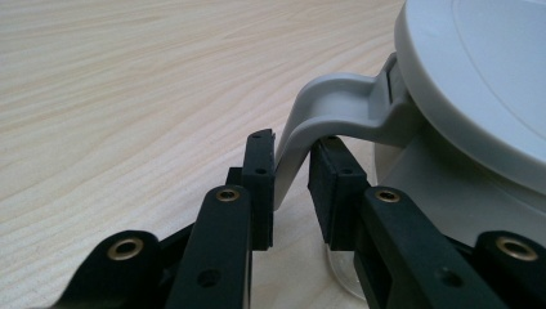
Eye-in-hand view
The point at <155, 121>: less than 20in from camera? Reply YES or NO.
YES

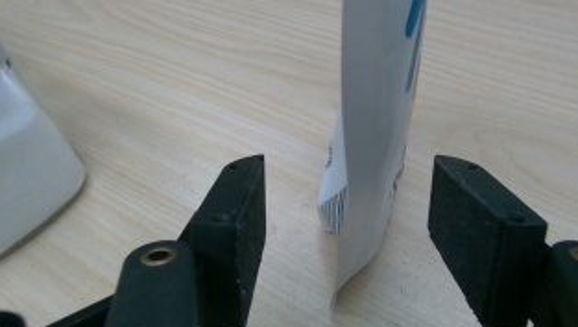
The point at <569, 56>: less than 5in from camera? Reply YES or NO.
NO

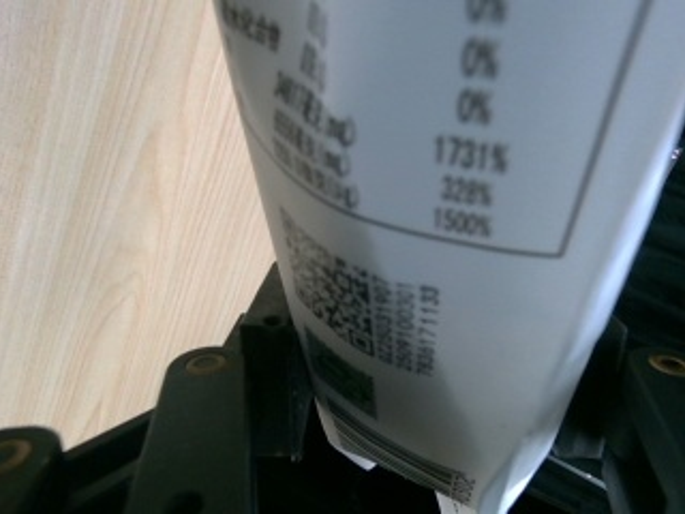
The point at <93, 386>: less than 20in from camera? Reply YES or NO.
YES

